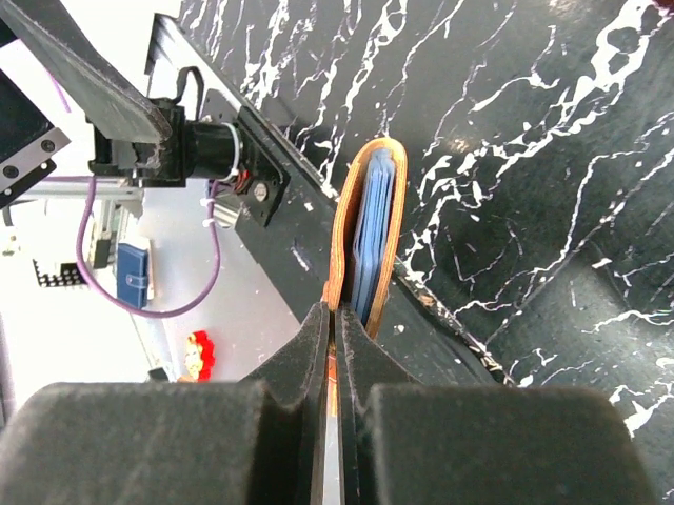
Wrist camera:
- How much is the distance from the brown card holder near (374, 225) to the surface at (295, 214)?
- 28.5 centimeters
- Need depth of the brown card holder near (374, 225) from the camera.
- 13.8 centimeters
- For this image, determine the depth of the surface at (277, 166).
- 41.8 centimeters
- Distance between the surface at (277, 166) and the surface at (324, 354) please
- 34.7 centimeters
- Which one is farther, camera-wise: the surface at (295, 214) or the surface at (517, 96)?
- the surface at (295, 214)
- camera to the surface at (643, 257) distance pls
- 20.3 centimeters
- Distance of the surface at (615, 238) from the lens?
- 21.1 centimeters
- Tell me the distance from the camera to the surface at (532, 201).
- 24.0 centimeters
